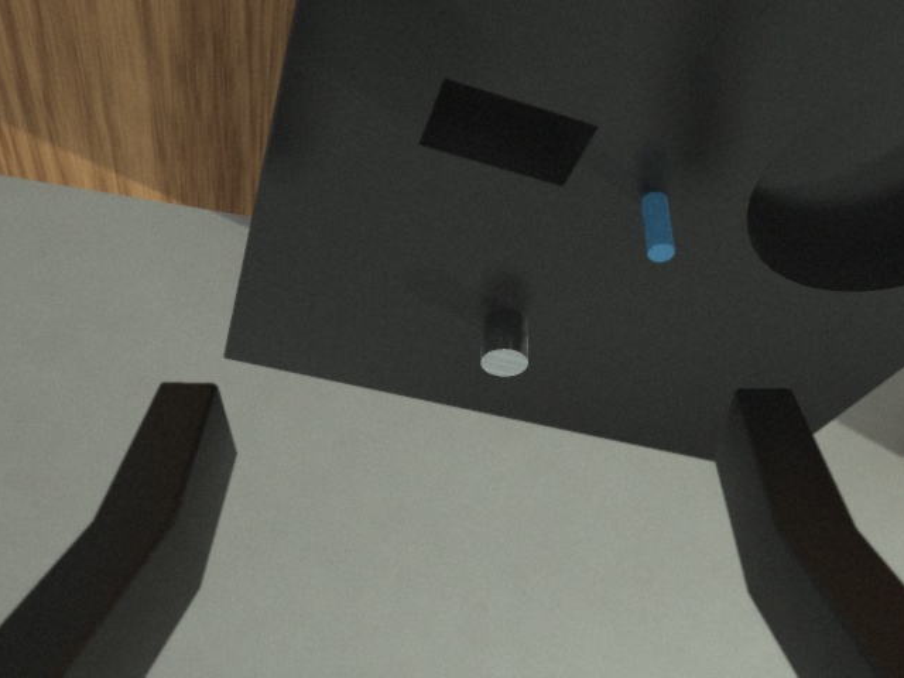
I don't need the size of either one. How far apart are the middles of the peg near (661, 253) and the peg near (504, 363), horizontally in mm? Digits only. 40
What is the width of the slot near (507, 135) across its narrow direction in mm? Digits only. 13
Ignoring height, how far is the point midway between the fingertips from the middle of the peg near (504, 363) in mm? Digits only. 16
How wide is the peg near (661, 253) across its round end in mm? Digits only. 4
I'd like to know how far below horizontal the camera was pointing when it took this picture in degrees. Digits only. 37
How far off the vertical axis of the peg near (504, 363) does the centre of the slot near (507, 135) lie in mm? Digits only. 45
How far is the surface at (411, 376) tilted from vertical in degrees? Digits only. 90
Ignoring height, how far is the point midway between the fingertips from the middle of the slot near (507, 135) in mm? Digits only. 30
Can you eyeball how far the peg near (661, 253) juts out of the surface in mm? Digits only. 11
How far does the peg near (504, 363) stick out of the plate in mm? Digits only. 9
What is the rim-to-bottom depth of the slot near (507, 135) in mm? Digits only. 14
